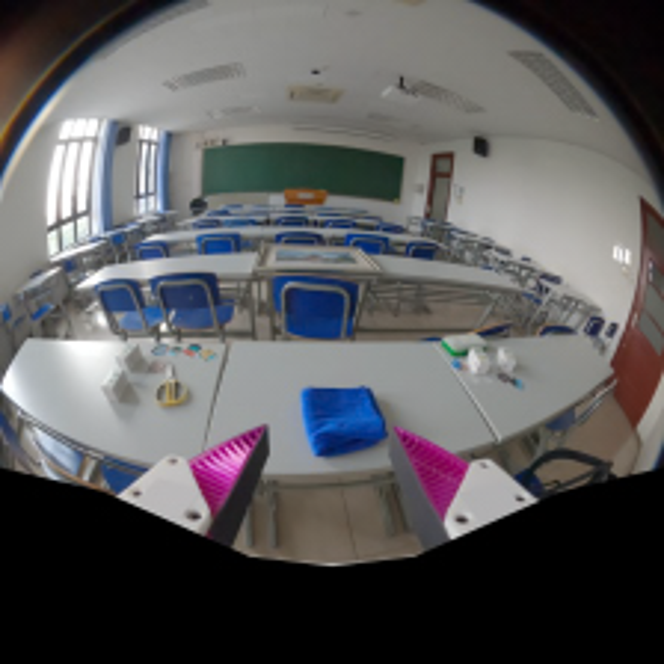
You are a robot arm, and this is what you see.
Could you tell me the width of the blue towel (meters)?
Around 0.14 meters.
Quick one: depth of the green board (meters)?
Around 5.65 meters.
